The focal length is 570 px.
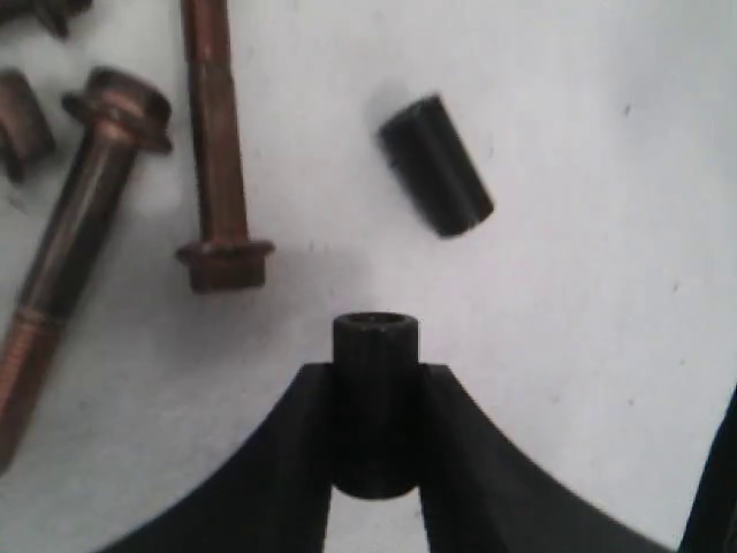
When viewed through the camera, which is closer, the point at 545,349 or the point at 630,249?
the point at 545,349

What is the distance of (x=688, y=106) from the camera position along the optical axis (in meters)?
0.236

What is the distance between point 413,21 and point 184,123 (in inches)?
2.90

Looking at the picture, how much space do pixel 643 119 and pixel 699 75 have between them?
0.048 meters

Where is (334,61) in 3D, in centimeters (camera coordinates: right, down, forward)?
(-0.9, -4.9, 14.8)

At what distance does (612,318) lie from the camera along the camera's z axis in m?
0.207

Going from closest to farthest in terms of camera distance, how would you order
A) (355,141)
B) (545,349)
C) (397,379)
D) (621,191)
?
(397,379)
(355,141)
(545,349)
(621,191)

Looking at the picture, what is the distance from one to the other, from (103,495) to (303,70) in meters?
0.106

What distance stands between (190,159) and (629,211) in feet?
0.532

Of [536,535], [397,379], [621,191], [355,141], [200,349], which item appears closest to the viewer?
[536,535]

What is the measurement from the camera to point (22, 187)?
112 mm

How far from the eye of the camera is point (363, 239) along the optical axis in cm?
15.2

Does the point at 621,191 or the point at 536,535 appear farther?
the point at 621,191

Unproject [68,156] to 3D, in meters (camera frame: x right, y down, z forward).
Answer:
(-0.061, -0.019, 0.116)

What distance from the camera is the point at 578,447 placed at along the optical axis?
19.3cm

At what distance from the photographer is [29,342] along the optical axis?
10.7 cm

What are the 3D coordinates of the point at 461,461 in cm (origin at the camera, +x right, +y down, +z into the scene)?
(1.3, 2.9, 8.0)

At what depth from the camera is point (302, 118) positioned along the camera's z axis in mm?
143

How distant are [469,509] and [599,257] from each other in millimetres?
155

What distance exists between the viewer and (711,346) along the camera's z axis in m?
0.241

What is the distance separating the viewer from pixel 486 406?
17.3cm

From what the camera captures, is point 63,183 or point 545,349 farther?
point 545,349

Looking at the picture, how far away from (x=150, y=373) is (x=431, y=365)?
0.060 m
